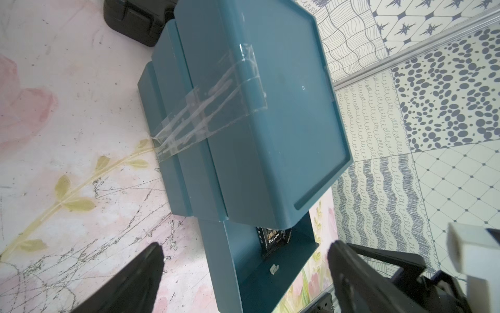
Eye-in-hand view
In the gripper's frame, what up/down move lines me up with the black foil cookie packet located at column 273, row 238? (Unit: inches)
The gripper should go 7.1 inches down.
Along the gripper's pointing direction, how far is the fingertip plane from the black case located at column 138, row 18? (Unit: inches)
9.8 inches forward.
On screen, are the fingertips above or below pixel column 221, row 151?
In the 2D image, the fingertips are below pixel column 221, row 151.
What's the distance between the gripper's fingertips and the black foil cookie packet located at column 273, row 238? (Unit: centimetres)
I estimate 24.2 centimetres.
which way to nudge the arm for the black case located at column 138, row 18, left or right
Going by the photo, left.
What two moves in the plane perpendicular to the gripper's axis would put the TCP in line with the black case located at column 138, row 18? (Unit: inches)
Move the gripper 6.2 inches left and 5.3 inches up.
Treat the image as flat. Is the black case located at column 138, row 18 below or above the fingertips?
In the image, the black case located at column 138, row 18 is above the fingertips.
